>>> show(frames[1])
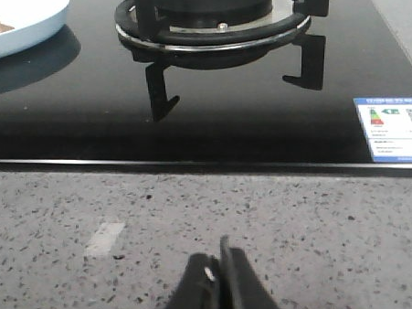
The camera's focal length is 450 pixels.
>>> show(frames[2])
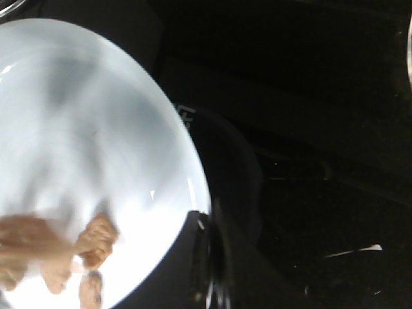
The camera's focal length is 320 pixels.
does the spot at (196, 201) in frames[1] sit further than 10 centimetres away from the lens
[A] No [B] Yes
B
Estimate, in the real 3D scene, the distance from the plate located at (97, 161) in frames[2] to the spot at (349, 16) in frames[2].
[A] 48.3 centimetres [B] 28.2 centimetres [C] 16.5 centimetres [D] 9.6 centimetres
C
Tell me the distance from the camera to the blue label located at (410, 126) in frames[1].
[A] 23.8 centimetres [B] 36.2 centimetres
A
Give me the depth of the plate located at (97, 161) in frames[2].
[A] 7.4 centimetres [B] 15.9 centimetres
B
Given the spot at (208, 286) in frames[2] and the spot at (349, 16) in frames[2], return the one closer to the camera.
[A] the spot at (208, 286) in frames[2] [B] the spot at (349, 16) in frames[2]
A
